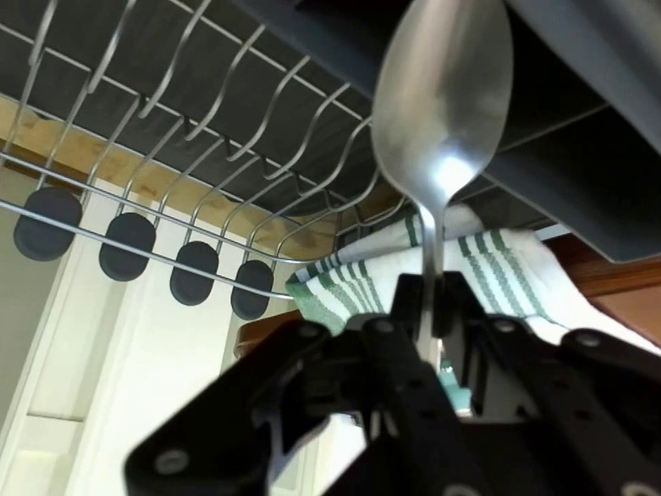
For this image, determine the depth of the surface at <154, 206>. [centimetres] 46.5 cm.
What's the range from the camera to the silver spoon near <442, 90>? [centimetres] 15.9 cm.
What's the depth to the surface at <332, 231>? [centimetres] 48.2 cm.
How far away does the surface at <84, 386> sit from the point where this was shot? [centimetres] 164.9 cm.
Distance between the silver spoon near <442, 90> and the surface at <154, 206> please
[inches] 14.3 in.
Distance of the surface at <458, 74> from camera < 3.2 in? No.
